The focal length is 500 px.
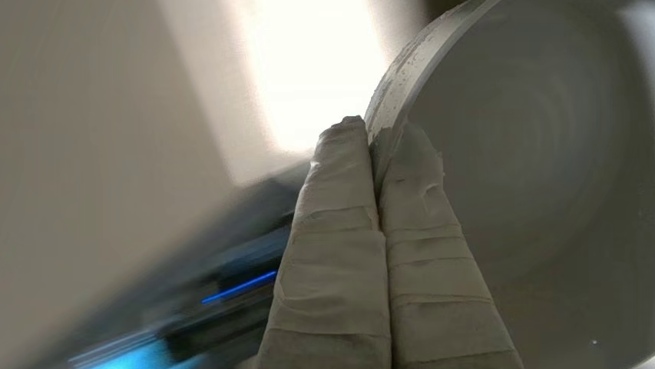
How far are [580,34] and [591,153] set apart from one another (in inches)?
1.60

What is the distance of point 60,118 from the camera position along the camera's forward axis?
0.397 metres

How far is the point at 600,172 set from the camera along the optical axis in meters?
0.166

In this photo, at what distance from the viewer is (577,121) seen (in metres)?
0.158

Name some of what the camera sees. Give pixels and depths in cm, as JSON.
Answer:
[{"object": "white bowl", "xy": [595, 157], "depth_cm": 16.4}]

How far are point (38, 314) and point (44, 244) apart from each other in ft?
0.225

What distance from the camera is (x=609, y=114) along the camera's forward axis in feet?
0.519

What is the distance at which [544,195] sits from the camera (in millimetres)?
170

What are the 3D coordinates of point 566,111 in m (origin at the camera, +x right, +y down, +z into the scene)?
(0.076, -0.023, 0.157)

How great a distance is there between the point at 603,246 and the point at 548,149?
3.9 centimetres

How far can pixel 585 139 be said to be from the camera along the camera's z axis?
0.530ft

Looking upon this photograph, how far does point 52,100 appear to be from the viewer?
1.266ft

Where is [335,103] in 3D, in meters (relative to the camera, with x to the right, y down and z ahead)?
(0.006, -0.060, 0.365)

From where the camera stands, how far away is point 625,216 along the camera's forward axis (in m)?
0.166

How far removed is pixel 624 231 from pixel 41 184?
0.413 metres
